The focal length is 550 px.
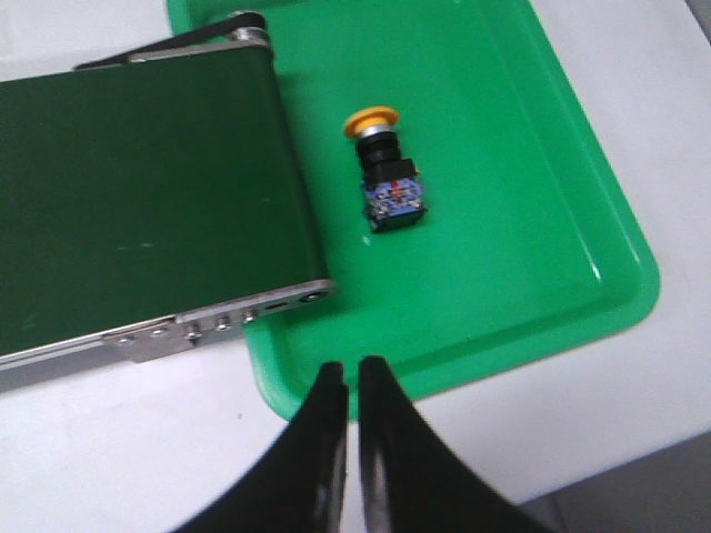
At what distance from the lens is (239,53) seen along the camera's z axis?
12.61 inches

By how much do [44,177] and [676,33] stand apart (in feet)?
1.639

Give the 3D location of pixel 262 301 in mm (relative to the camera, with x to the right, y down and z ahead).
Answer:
(-44, 24, 269)

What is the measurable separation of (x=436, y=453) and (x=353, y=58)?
37.8 centimetres

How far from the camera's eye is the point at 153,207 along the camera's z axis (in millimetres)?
280

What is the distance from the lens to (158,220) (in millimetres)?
278

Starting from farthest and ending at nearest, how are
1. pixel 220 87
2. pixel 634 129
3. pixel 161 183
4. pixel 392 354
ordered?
pixel 634 129, pixel 392 354, pixel 220 87, pixel 161 183

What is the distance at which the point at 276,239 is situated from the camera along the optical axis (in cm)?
28.2

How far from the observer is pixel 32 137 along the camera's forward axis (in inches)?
11.19

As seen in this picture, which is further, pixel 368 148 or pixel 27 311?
pixel 368 148

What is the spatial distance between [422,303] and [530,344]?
0.069 meters

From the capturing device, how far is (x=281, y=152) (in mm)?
301

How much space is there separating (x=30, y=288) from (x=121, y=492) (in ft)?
0.386

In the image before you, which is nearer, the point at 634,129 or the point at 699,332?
the point at 699,332

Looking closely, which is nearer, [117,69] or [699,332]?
[117,69]

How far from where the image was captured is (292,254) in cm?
28.1

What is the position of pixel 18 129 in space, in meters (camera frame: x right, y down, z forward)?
(-0.172, -0.064, 0.285)

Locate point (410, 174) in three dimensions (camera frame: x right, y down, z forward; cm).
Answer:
(3.8, -5.0, 34.9)

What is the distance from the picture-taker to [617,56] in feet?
1.491

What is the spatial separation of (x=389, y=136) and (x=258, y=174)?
0.102m

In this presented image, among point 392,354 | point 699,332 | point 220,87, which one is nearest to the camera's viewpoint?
point 220,87

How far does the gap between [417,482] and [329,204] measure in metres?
0.304

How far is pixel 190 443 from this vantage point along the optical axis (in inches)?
11.96
